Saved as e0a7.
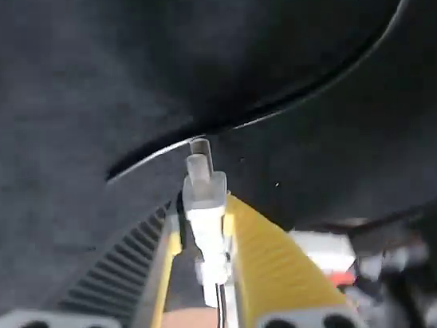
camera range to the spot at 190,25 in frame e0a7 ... 9.9 cm
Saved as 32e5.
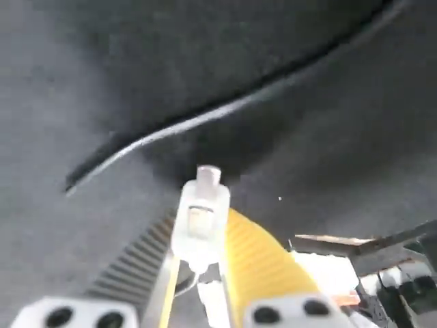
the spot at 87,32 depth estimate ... 7.1 cm
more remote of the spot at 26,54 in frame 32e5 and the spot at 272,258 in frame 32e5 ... The spot at 272,258 in frame 32e5
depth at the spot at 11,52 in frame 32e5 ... 7.2 cm
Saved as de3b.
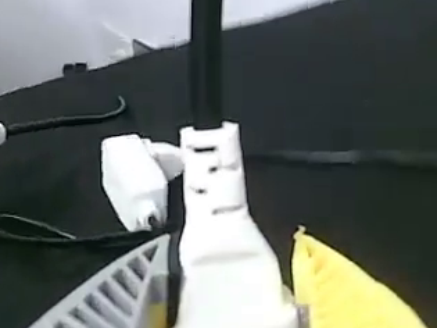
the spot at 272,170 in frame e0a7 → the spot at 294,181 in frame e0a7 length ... 1.8 cm
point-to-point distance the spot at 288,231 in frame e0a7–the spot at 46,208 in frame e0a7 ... 13.7 cm
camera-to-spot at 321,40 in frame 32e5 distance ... 8.2 cm
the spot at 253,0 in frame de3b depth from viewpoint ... 97.6 cm
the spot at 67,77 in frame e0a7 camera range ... 10.6 cm
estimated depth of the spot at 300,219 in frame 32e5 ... 15.7 cm
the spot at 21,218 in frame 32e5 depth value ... 12.2 cm
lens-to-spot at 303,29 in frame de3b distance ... 51.9 cm
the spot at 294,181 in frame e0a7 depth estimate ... 17.7 cm
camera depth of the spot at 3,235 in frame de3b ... 30.5 cm
